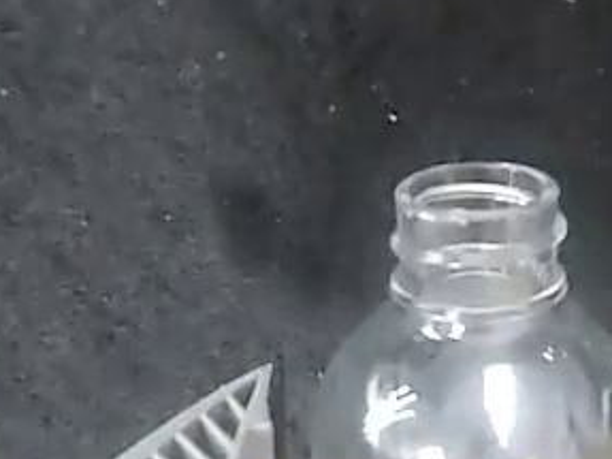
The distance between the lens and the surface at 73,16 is 13cm.
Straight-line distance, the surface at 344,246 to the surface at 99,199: 4cm.
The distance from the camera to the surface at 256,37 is 13cm.
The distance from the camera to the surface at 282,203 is 14cm.
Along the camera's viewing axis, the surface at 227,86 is 13cm out.
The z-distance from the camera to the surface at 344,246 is 14cm.
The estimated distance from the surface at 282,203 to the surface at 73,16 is 4cm.
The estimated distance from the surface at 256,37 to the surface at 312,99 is 1cm.
